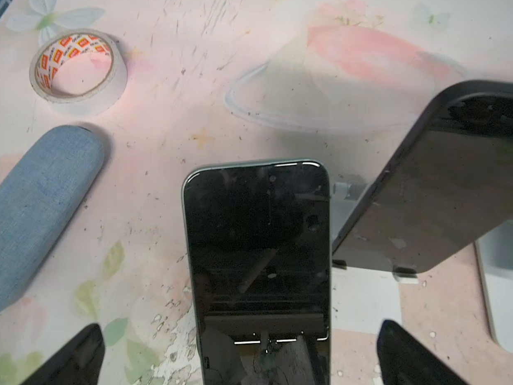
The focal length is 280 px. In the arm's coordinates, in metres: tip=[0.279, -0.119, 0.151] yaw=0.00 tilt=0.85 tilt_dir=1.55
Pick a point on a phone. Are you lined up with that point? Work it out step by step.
Phone: pixel (257, 267)
Where the gripper would land, going straight down: (232, 322)
Offset right in the picture ≈ 0.011 m
Offset up in the picture ≈ 0.023 m
Picture right, in the arm's axes = (cos(yaw), sin(yaw)) = (cos(0.00), sin(0.00)) = (1.000, 0.000)
Picture up, in the arm's axes = (-sin(yaw), cos(yaw)) = (0.000, 1.000)
Move = offset right · picture right + offset up · picture up = 0.011 · (1.000, 0.000) + 0.023 · (0.000, 1.000) = (0.011, 0.023) m
New position = tip + move = (0.279, -0.119) + (0.011, 0.023) = (0.290, -0.096) m
Distance to move = √(0.011² + 0.023²) = 0.025 m
Lined up (within 0.02 m)? 0.025 ≥ 0.02, so no
